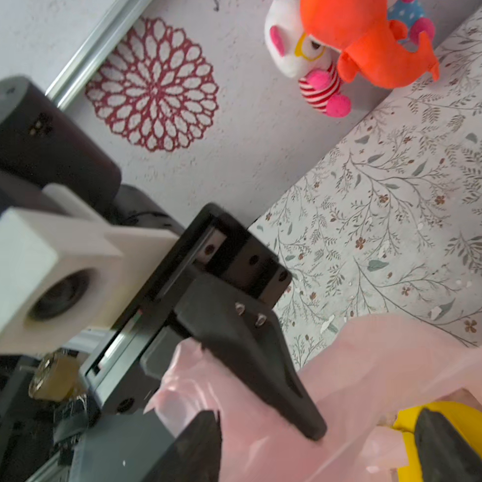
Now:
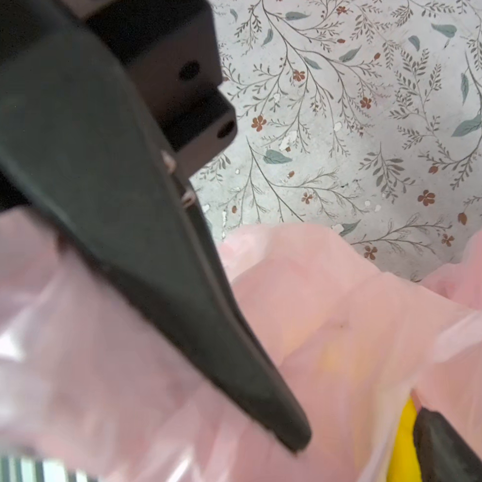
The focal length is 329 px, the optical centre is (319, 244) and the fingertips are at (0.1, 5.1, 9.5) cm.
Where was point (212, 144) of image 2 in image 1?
[278, 286]
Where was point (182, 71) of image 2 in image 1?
[250, 261]
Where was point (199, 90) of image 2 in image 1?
[261, 266]
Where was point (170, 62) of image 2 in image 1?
[244, 259]
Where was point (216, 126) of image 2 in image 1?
[275, 277]
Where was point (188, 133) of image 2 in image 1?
[262, 287]
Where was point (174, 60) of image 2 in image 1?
[246, 258]
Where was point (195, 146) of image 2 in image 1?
[267, 291]
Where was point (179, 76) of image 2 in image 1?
[249, 264]
